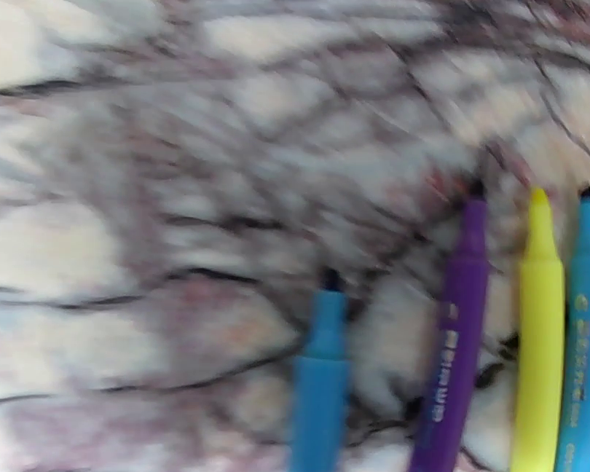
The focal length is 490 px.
Find the depth of the blurred blue pen near (318, 396).
A: 607 mm B: 284 mm C: 1298 mm D: 133 mm
Answer: D
How far is the spot at (401, 398) away from the spot at (360, 75)?
A: 109 mm B: 71 mm C: 165 mm D: 252 mm
Answer: A
Which is nearer to the camera, would you say: the spot at (293, 9) or the spot at (153, 467)?
A: the spot at (293, 9) B: the spot at (153, 467)
Answer: B
depth check: the spot at (223, 61) beyond the spot at (319, 375)?
A: Yes B: No
Answer: A
how far the spot at (293, 9) from the blurred blue pen near (318, 396)
A: 342 mm B: 133 mm C: 214 mm
Answer: B
